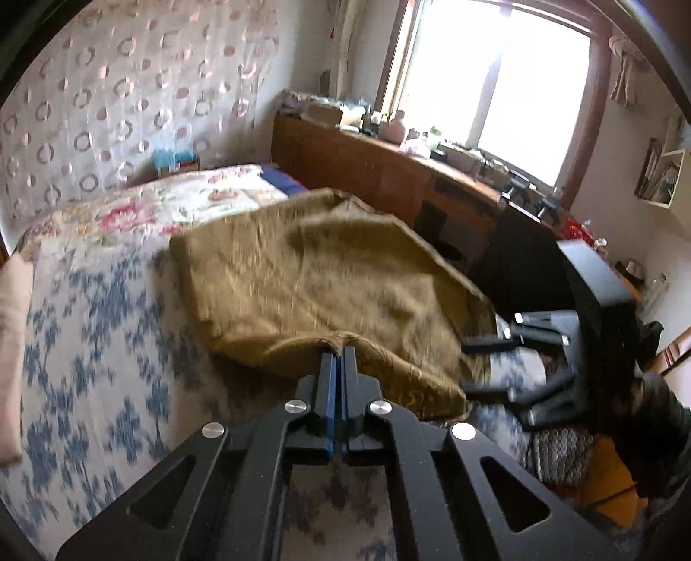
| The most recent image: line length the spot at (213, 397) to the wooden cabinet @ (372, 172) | 152 centimetres |
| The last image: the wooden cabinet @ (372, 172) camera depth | 145 centimetres |
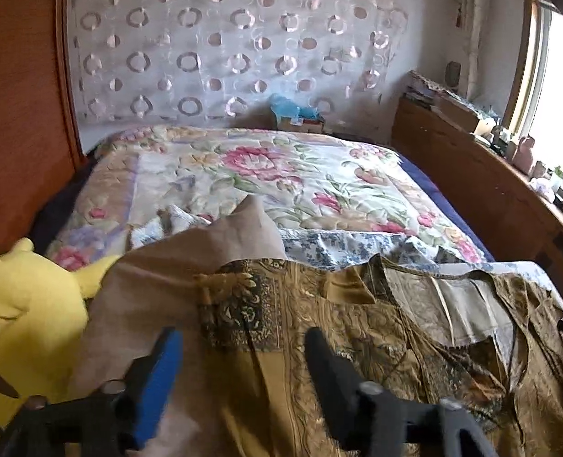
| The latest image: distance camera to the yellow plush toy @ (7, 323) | 19 centimetres |
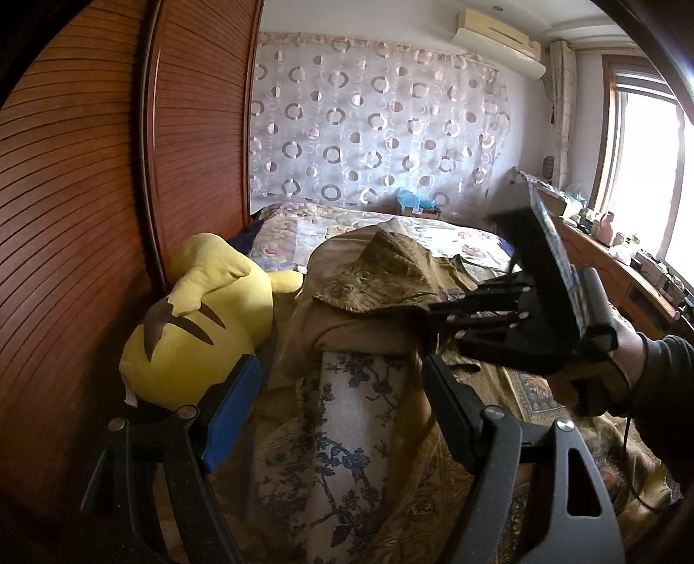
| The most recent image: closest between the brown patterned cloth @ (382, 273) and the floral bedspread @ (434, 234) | the brown patterned cloth |
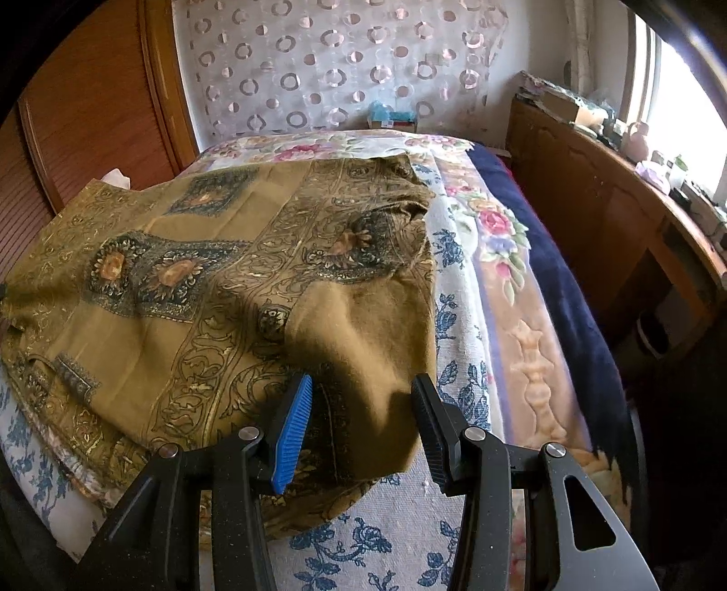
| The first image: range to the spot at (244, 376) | 20 centimetres |
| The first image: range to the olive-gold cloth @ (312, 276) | 30 centimetres |
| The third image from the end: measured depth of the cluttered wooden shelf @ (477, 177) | 135 centimetres |
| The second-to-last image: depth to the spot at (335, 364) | 24 centimetres |
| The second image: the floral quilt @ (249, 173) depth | 92 centimetres |
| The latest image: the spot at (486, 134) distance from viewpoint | 167 centimetres |
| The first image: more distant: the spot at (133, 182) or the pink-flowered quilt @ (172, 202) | the spot at (133, 182) |
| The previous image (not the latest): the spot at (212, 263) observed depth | 43 centimetres |
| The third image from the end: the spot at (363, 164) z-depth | 116 centimetres |
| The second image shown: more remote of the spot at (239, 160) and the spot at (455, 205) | the spot at (455, 205) |
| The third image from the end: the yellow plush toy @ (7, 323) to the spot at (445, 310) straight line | 47 centimetres |
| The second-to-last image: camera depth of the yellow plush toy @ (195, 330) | 36 centimetres |
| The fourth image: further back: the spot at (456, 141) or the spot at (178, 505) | the spot at (456, 141) |
